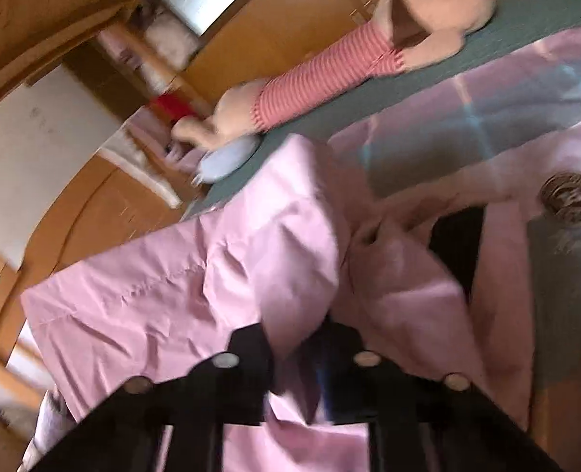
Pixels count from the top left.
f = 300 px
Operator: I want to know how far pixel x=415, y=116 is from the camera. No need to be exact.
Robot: 490 millimetres
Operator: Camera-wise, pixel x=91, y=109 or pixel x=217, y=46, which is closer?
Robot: pixel x=217, y=46
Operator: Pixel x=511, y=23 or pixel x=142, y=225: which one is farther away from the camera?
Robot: pixel x=142, y=225
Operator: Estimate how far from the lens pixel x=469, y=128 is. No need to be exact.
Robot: 365 millimetres
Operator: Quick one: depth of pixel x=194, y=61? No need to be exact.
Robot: 1229 millimetres
